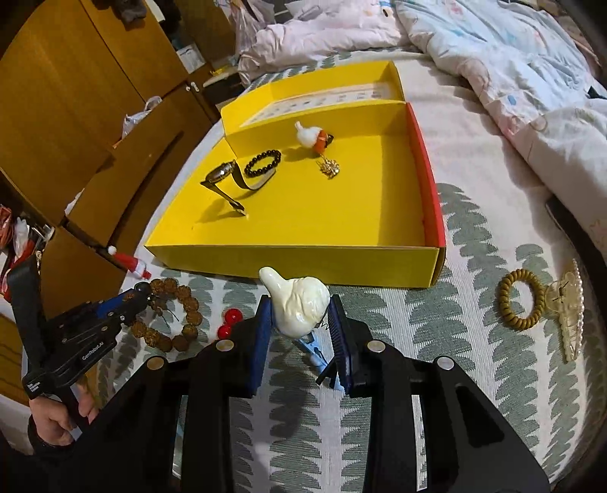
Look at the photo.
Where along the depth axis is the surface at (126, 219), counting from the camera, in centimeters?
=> 82
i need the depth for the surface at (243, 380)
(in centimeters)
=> 6
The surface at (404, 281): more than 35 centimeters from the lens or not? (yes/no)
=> no
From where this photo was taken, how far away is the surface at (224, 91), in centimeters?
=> 128
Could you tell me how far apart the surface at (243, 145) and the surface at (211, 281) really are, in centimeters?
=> 26
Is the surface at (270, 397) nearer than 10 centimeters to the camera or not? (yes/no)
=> no
